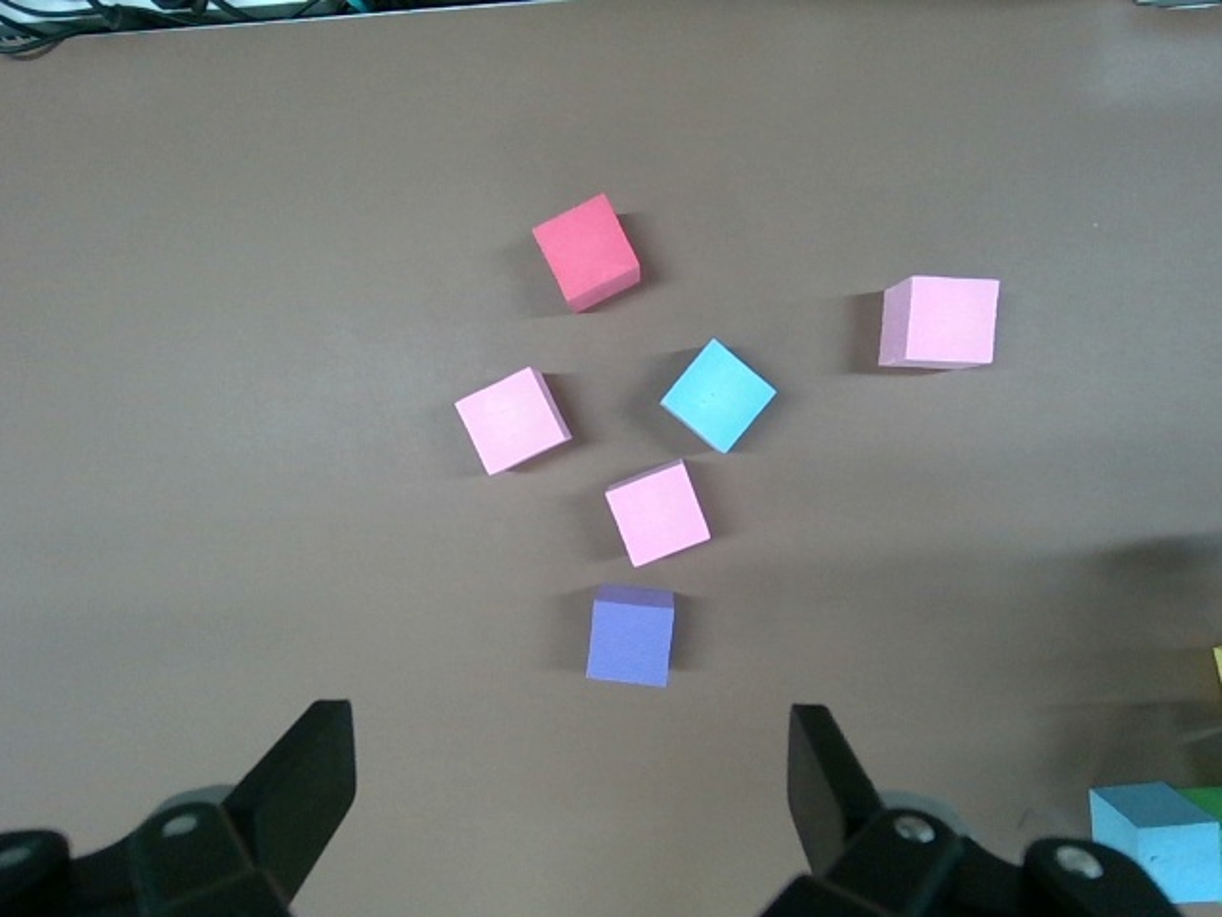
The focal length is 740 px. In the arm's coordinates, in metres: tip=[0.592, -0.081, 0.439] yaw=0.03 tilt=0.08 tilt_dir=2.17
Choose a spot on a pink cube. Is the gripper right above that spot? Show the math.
Pink cube: at (655, 507)
Where the gripper would land: (627, 539)
Error right in the picture ≈ 0.022 m
Error up in the picture ≈ 0.023 m
Picture right, in the arm's axes = (cos(yaw), sin(yaw)) = (cos(0.03), sin(0.03)) = (1.000, 0.030)
Picture up, in the arm's axes = (-sin(yaw), cos(yaw)) = (-0.030, 1.000)
Move = error right × picture right + error up × picture up = 0.022 × (1.000, 0.030) + 0.023 × (-0.030, 1.000) = (0.021, 0.024) m
Goal = tip + move = (0.592, -0.081) + (0.021, 0.024) = (0.613, -0.057) m
Length of the move = √(0.021² + 0.024²) = 0.032 m
Lined up (within 0.02 m)? 0.032 ≥ 0.02, so no
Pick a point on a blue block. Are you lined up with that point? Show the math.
Blue block: at (718, 392)
Where the gripper would land: (627, 539)
Error right in the picture ≈ 0.069 m
Error up in the picture ≈ 0.107 m
Picture right, in the arm's axes = (cos(yaw), sin(yaw)) = (cos(0.03), sin(0.03)) = (1.000, 0.030)
Picture up, in the arm's axes = (-sin(yaw), cos(yaw)) = (-0.030, 1.000)
Move = error right × picture right + error up × picture up = 0.069 × (1.000, 0.030) + 0.107 × (-0.030, 1.000) = (0.066, 0.109) m
Goal = tip + move = (0.592, -0.081) + (0.066, 0.109) = (0.658, 0.028) m
Length of the move = √(0.066² + 0.109²) = 0.127 m
Lined up (within 0.02 m)? 0.127 ≥ 0.02, so no
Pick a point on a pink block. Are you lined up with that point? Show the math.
Pink block: at (592, 258)
Where the gripper would land: (627, 539)
Error right in the picture ≈ -0.020 m
Error up in the picture ≈ 0.206 m
Picture right, in the arm's axes = (cos(yaw), sin(yaw)) = (cos(0.03), sin(0.03)) = (1.000, 0.030)
Picture up, in the arm's axes = (-sin(yaw), cos(yaw)) = (-0.030, 1.000)
Move = error right × picture right + error up × picture up = -0.020 × (1.000, 0.030) + 0.206 × (-0.030, 1.000) = (-0.026, 0.205) m
Goal = tip + move = (0.592, -0.081) + (-0.026, 0.205) = (0.566, 0.124) m
Length of the move = √((-0.026)² + 0.205²) = 0.207 m
Lined up (within 0.02 m)? 0.207 ≥ 0.02, so no
